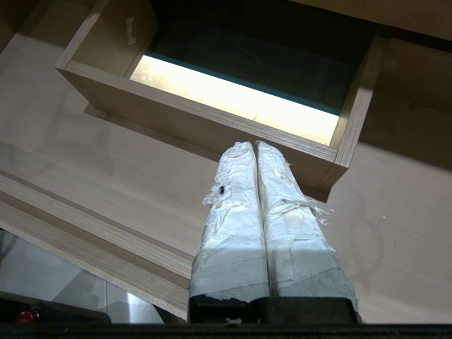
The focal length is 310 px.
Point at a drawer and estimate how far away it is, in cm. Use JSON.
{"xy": [217, 73], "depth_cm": 57.2}
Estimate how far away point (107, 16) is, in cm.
46.2
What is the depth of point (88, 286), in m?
0.450
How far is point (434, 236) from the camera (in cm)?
42.7
